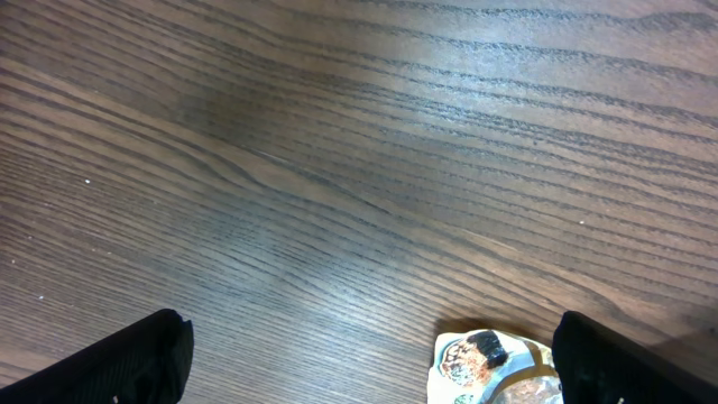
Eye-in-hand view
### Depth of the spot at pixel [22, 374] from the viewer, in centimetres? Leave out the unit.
21.5

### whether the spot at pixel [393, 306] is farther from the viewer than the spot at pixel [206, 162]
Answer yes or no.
Yes

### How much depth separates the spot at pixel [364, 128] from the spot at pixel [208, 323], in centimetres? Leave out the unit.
4.0

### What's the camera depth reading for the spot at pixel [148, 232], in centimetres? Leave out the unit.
18.0

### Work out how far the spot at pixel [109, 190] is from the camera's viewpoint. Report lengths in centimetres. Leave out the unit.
17.2

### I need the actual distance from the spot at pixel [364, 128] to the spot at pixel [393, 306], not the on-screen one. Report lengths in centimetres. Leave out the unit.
9.5

